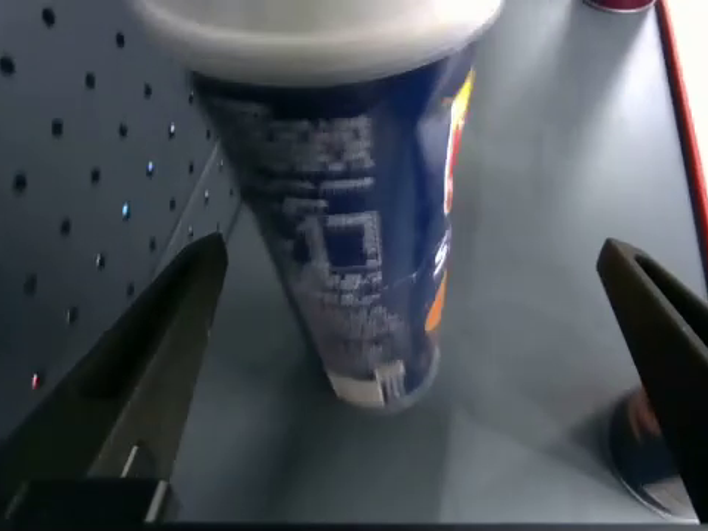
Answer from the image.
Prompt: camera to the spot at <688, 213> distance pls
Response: 28.8 cm

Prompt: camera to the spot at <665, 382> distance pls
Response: 9.4 cm

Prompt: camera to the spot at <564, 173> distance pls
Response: 31.5 cm

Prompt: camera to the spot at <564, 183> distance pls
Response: 31.0 cm

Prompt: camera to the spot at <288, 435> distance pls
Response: 24.5 cm

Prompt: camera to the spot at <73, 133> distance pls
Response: 20.7 cm

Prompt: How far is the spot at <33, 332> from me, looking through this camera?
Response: 19.4 cm

